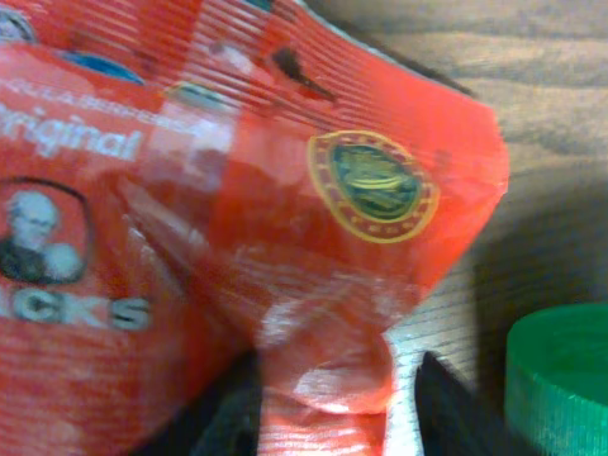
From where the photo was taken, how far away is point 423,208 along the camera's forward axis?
0.102m

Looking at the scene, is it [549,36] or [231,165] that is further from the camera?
[549,36]

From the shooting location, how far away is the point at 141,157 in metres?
0.088

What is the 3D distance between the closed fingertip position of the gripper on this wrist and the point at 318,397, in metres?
0.009

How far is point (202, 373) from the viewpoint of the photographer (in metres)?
0.095

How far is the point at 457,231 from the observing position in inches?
4.23

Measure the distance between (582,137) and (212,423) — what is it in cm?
12.9

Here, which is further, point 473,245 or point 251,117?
point 473,245

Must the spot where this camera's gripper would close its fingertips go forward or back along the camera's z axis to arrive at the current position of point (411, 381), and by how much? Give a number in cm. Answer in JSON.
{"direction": "back", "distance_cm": 1.7}

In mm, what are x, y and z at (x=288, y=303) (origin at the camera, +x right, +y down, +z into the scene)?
(-4, 18, 97)

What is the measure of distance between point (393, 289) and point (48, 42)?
93 mm

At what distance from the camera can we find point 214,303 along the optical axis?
94mm

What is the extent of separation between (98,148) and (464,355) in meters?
0.114

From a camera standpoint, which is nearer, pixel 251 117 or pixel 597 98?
pixel 251 117

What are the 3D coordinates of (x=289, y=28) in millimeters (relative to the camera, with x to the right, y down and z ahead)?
(-3, -47, 98)

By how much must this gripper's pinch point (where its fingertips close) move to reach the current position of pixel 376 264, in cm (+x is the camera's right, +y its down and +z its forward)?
(1.2, -2.5, 0.6)

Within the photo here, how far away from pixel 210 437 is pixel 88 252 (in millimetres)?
47

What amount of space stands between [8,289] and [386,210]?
0.082m

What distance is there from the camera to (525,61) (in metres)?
0.114

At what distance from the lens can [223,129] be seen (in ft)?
0.302

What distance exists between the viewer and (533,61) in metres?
0.115

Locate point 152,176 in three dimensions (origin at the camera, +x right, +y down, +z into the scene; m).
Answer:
(-0.032, -0.011, 0.089)

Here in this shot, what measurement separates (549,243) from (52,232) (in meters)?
0.133

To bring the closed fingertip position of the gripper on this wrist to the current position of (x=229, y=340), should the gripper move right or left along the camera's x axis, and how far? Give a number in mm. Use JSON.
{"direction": "left", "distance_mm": 23}

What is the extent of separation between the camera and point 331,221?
0.096 m
